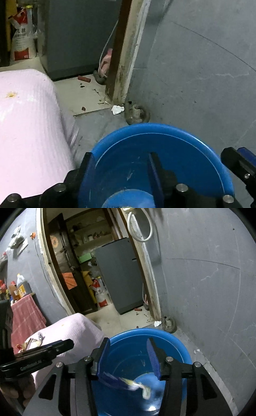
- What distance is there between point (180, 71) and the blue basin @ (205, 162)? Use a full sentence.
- distance from point (180, 71) to the blue basin @ (205, 162) is roughly 49.6 cm
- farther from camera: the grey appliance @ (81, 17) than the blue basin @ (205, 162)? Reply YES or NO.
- YES
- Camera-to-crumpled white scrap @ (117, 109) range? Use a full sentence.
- From where the picture was taken, the crumpled white scrap @ (117, 109) is about 95.8 cm away.
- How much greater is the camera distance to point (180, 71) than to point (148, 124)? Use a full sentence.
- The depth of point (180, 71) exceeds that of point (148, 124) by 38.4 cm.
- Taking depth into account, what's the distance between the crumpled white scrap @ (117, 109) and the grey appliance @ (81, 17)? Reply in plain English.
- Straight-line distance, the crumpled white scrap @ (117, 109) to the grey appliance @ (81, 17): 62.5 cm.
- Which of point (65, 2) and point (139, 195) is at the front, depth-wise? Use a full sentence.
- Comparing point (65, 2) with point (139, 195), the nearer to the camera is point (139, 195).
